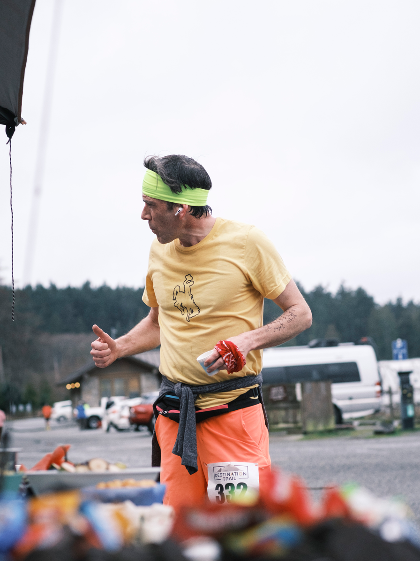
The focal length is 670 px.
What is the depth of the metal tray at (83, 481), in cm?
190.5
